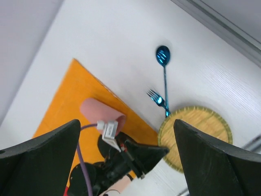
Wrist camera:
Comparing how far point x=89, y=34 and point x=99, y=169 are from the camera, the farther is point x=89, y=34.
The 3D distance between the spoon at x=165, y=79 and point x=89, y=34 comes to 11.5 inches.
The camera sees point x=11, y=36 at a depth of 20.3 inches.
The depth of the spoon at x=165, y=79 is 17.3 inches.
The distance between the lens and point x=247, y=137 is 15.0 inches.
